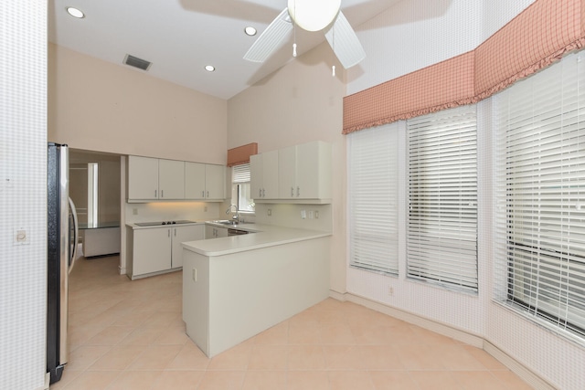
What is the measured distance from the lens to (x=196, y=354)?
2041 mm

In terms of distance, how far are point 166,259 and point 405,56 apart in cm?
453

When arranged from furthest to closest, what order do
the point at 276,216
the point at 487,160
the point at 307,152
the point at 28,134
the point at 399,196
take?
1. the point at 276,216
2. the point at 307,152
3. the point at 399,196
4. the point at 487,160
5. the point at 28,134

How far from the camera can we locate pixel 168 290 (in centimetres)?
345

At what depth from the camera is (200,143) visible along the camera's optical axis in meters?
4.90

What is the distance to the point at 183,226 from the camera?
14.5ft

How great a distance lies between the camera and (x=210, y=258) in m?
2.01

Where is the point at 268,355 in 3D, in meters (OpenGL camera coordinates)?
(-0.20, -1.35, -2.03)

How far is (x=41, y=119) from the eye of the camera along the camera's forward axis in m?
1.64

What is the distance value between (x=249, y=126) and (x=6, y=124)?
334 centimetres

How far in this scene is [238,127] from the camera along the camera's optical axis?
4914 mm

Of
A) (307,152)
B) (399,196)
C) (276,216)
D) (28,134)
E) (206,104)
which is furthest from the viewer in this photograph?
(206,104)

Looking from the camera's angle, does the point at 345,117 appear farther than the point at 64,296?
Yes

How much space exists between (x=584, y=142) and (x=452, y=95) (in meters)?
1.00

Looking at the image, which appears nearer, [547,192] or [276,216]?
[547,192]

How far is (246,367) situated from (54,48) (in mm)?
4697

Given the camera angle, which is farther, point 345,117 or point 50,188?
point 345,117

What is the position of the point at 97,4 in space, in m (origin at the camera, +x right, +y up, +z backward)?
(-2.09, 2.05, -2.60)

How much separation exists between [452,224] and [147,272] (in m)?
4.34

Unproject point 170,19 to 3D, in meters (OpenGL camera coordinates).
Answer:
(-1.42, 2.04, -2.82)

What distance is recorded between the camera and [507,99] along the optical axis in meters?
1.95

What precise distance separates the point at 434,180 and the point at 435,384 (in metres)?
1.69

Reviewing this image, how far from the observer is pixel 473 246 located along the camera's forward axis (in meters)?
2.20
